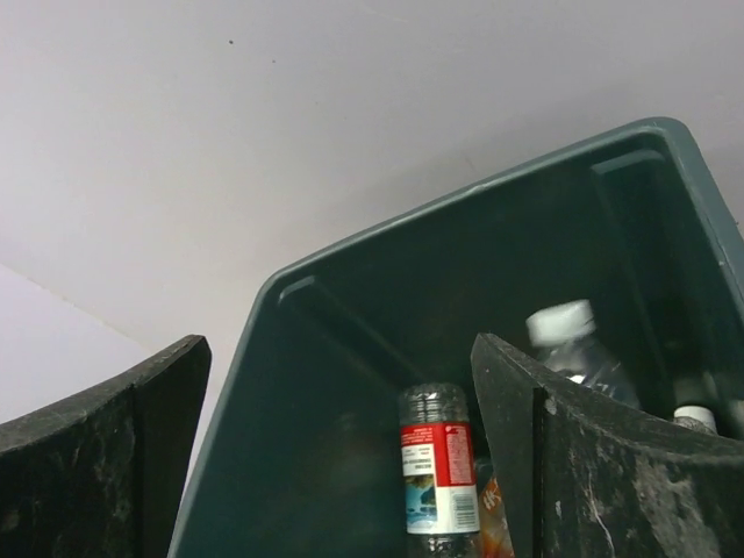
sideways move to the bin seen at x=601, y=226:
0.17 meters right
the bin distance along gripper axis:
0.15 meters
